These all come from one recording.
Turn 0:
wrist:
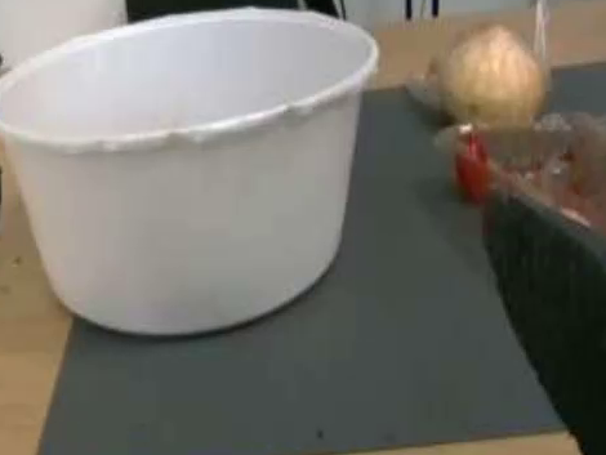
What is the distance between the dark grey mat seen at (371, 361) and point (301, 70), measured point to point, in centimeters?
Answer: Approximately 18 centimeters.
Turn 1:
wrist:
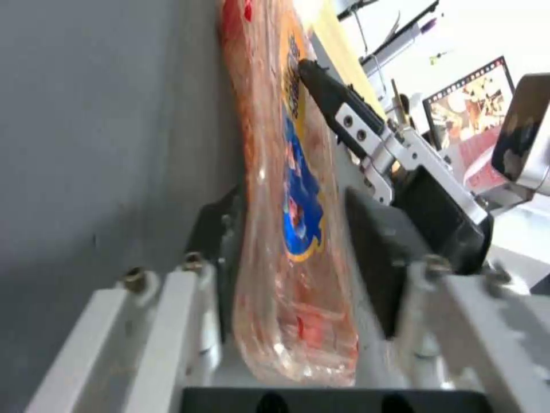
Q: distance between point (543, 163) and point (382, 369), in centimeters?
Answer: My estimate is 20 centimeters.
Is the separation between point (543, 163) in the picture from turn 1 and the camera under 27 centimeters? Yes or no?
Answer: yes
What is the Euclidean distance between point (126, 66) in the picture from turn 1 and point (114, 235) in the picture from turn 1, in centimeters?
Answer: Around 6 centimeters, point to point.
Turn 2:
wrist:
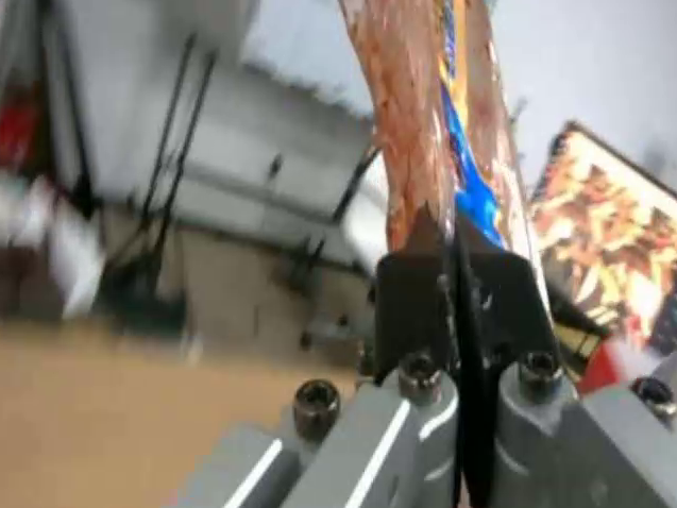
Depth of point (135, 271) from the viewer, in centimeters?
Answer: Point (135, 271) sits about 218 centimeters away.
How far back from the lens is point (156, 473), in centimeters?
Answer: Roughly 54 centimeters from the viewpoint.
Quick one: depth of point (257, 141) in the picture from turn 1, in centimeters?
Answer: The depth is 14 centimeters.
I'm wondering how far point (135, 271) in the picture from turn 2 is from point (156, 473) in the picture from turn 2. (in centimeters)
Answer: Around 176 centimeters, point to point.
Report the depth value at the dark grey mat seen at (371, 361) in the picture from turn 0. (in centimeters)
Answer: Maybe 31 centimeters.
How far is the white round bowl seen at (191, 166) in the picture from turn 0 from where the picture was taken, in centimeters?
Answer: About 28 centimeters from the camera.
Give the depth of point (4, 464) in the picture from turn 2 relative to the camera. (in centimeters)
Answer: It's 48 centimeters away.
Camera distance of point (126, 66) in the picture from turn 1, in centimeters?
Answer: Roughly 13 centimeters from the viewpoint.
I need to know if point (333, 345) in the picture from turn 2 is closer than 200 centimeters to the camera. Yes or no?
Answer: no
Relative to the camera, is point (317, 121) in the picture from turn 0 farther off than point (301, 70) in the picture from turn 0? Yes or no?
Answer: no
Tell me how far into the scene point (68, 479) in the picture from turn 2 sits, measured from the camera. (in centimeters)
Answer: That's 50 centimeters.
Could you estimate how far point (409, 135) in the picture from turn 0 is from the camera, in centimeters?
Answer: Close to 54 centimeters.
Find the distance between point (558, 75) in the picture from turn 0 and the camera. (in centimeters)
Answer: It's roughly 64 centimeters from the lens.
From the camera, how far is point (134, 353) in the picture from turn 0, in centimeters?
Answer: About 32 centimeters.
